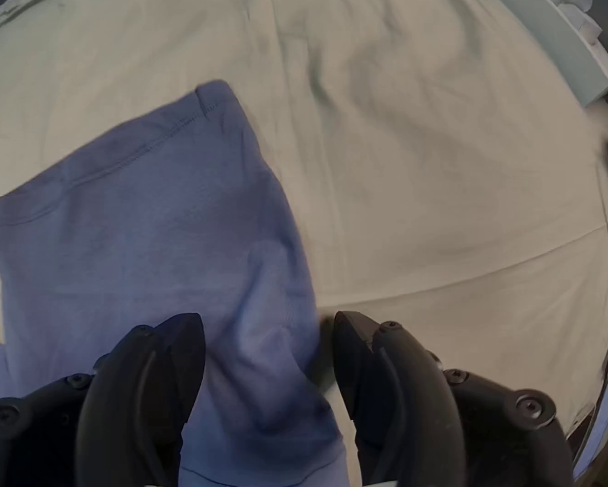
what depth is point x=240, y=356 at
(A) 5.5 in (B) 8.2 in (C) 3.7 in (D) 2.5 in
A
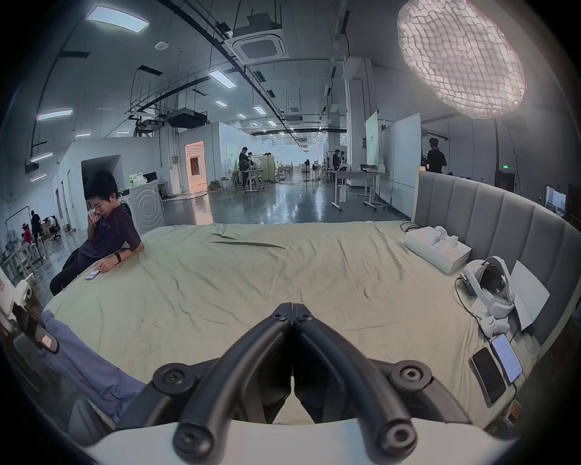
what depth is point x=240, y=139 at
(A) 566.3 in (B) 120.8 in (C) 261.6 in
C
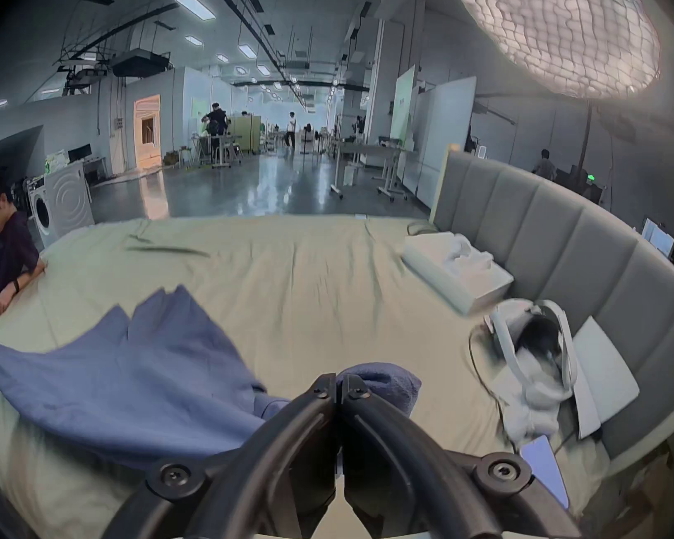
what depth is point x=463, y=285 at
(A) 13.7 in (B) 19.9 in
B
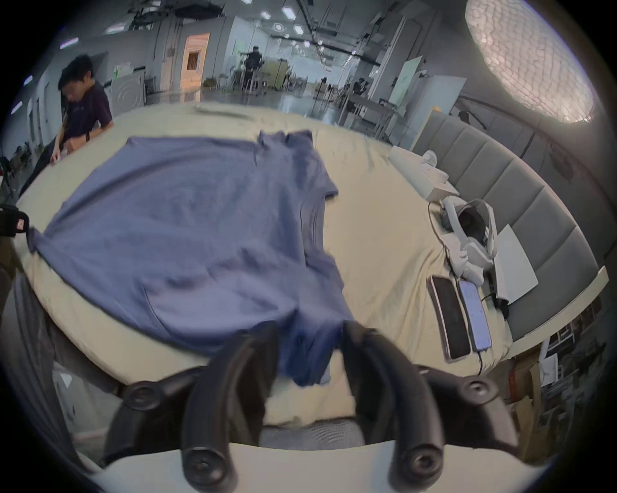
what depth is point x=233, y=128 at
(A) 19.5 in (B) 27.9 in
A
